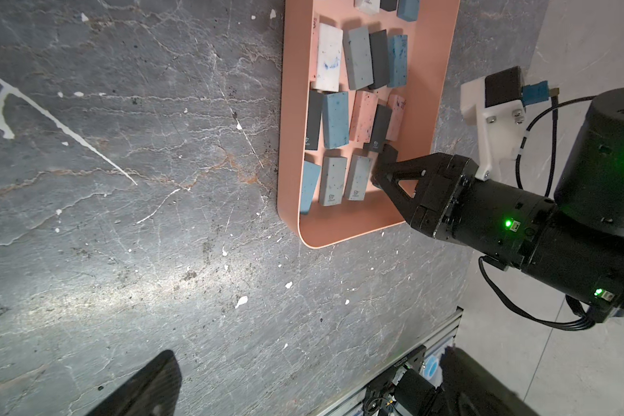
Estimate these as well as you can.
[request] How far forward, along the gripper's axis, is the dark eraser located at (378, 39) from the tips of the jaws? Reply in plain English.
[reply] Measured along the approach axis, the fingertips are short of the dark eraser located at (378, 39) by 219 mm.
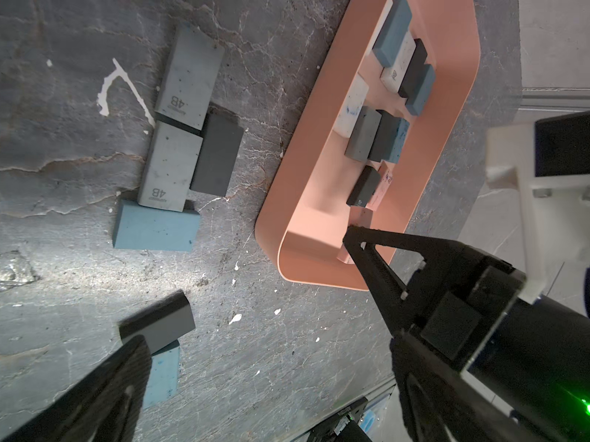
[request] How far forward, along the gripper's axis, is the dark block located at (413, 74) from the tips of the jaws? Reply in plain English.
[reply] Measured along the approach axis, the fingertips are short of the dark block located at (413, 74) by 218 mm.
